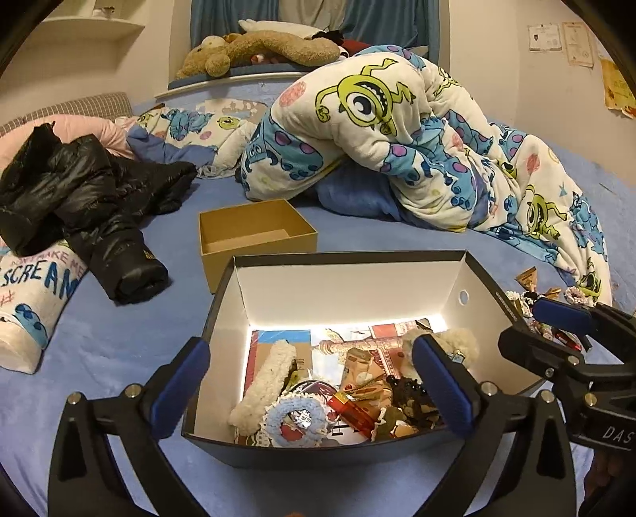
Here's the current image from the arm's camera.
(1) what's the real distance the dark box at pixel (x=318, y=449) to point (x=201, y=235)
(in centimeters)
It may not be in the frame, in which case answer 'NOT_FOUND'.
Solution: 39.4 centimetres
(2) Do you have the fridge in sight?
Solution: no
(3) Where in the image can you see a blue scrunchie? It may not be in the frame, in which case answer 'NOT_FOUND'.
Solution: (x=295, y=418)
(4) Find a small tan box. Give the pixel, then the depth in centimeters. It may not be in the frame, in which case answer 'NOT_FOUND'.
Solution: (x=254, y=234), 54.2 centimetres
